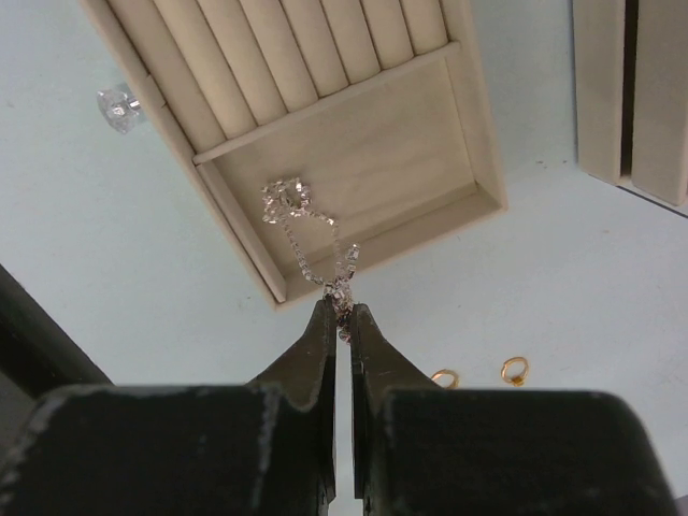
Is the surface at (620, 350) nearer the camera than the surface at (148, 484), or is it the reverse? The surface at (148, 484)
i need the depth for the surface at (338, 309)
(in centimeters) 13.3 centimeters
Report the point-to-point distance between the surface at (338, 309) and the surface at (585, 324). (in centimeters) 25.2 centimeters
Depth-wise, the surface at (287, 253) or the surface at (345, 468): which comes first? The surface at (345, 468)
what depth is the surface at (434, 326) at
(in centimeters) 28.2 centimeters
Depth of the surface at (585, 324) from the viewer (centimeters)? 30.8 centimeters
